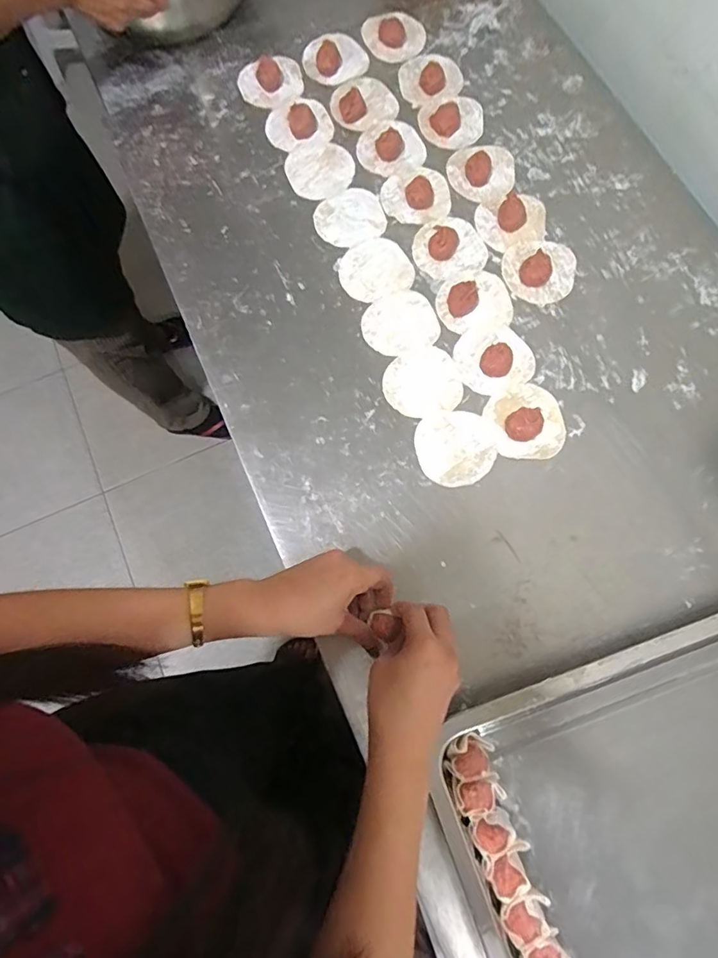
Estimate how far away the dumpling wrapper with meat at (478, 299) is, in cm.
56.6
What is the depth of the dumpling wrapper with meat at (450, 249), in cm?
58.7
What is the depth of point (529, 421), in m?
0.515
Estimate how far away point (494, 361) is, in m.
0.537
